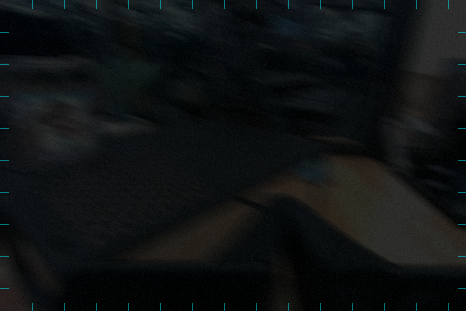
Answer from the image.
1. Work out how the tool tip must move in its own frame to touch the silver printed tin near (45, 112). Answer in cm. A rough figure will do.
18 centimetres to the left, 1 centimetre up, 12 centimetres forward
